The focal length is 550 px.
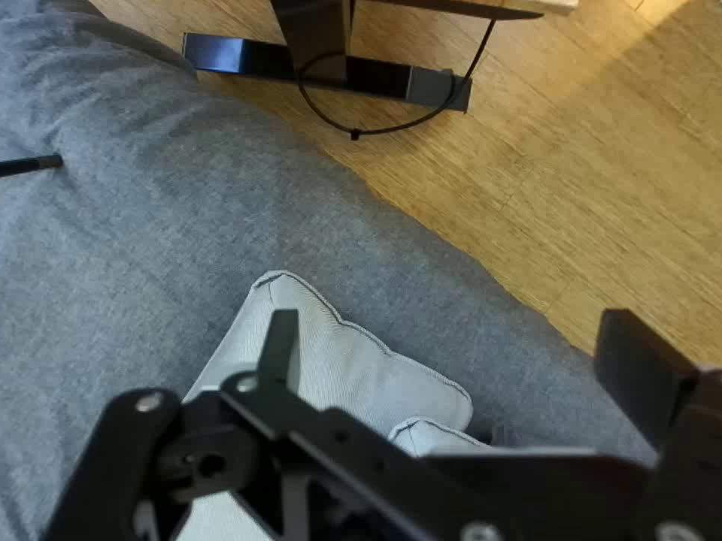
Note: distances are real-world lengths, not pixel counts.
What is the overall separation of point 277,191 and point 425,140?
0.551 meters

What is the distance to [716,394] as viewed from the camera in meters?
0.115

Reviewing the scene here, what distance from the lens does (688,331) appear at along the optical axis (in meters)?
1.365

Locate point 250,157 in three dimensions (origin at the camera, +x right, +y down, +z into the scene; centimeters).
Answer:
(-18.4, -18.7, 90.7)

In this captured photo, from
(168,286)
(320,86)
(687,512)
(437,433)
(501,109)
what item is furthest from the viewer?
(501,109)

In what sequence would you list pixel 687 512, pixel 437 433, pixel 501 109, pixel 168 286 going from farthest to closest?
pixel 501 109 → pixel 168 286 → pixel 437 433 → pixel 687 512

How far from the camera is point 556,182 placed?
4.392 ft

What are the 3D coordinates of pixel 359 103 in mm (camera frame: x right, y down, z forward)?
(-5, -397, 1313)

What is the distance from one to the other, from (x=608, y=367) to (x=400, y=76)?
113.1cm

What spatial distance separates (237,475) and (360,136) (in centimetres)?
126.8

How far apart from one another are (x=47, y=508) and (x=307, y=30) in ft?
2.941

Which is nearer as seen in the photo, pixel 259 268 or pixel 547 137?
pixel 259 268

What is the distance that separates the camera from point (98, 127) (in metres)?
0.838

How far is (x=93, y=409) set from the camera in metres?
0.883

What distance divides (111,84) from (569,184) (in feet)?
3.330

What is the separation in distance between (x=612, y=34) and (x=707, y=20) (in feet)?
0.707

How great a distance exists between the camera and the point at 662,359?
0.131 m

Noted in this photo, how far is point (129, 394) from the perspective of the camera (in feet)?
0.354

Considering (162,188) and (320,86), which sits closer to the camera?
(162,188)

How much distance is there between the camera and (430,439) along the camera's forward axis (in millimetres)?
621

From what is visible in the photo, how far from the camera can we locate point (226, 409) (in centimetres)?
11.0

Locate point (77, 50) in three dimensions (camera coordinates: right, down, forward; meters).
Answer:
(-0.460, -0.356, 0.883)
